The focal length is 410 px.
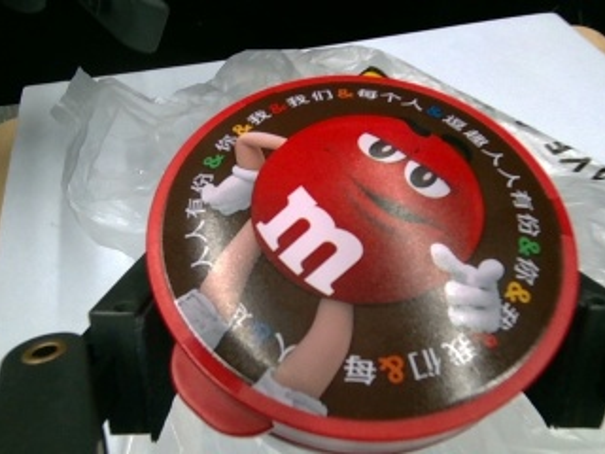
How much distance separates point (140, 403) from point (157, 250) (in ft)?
0.082

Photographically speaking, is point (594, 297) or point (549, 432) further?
point (549, 432)

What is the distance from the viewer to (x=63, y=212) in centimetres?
26.4

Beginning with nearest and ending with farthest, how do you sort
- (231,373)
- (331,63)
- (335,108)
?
(231,373) < (335,108) < (331,63)

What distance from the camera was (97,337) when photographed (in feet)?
0.193

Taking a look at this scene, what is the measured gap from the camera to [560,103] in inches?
13.09

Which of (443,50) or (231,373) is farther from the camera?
(443,50)

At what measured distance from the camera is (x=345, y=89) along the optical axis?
0.227 ft

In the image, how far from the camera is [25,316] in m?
0.224

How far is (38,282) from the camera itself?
23.6 cm

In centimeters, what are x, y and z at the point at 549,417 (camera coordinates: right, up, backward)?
(3.9, -3.0, -6.4)

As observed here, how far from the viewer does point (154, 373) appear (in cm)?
6.2

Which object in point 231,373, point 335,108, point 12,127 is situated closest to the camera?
point 231,373

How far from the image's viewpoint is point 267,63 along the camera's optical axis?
23.8 cm

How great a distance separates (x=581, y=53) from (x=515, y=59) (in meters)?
0.066

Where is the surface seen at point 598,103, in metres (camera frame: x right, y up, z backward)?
(0.242, 0.101, -0.333)

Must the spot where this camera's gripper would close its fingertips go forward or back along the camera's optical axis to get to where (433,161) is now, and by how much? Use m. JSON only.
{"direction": "back", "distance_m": 0.053}

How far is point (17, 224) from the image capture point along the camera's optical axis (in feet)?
0.848

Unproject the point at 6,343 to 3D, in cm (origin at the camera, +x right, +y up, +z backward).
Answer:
(-15.6, -6.1, -21.6)

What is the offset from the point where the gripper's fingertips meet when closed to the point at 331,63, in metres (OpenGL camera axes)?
(0.010, 0.111, -0.149)

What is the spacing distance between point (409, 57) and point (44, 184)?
0.310 m

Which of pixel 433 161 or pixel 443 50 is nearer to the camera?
pixel 433 161

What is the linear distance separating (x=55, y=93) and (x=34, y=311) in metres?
0.194

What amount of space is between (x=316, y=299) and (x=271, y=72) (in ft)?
0.689

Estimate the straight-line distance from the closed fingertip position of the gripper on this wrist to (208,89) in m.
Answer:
0.176

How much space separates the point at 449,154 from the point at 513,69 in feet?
1.192

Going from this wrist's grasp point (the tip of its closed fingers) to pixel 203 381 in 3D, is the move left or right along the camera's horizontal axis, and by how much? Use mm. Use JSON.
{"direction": "left", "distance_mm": 22}
